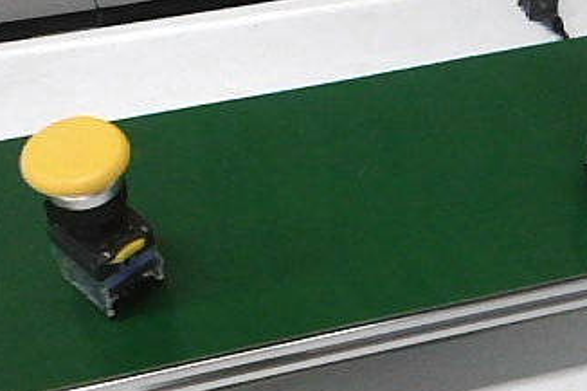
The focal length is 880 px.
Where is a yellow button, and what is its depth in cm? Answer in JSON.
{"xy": [80, 154], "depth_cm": 31.8}
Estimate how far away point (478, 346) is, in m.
0.43
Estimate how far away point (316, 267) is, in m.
0.37
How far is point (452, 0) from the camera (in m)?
0.60
